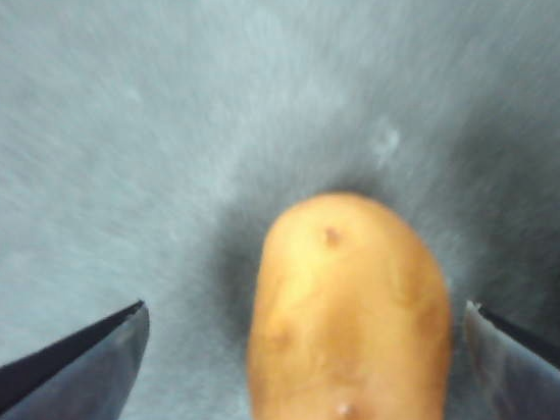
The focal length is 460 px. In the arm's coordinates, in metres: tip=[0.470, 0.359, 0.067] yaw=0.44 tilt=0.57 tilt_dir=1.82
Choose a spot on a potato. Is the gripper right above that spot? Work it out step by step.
Potato: at (348, 323)
Where the gripper would land: (314, 313)
Offset right in the picture: about 0.008 m
Offset up in the picture: about -0.003 m
Picture right, in the arm's axes = (cos(yaw), sin(yaw)) = (cos(0.44), sin(0.44)) = (0.905, 0.426)
Picture up, in the arm's axes = (-sin(yaw), cos(yaw)) = (-0.426, 0.905)
Move = offset right * picture right + offset up * picture up = 0.008 * (0.905, 0.426) + (-0.003) * (-0.426, 0.905) = (0.009, 0.001) m
New position = tip + move = (0.470, 0.359) + (0.009, 0.001) = (0.479, 0.360) m
Length of the move = sqrt(0.009^2 + 0.001^2) = 0.009 m
Lined up (within 0.02 m)? 0.009 < 0.02, so yes
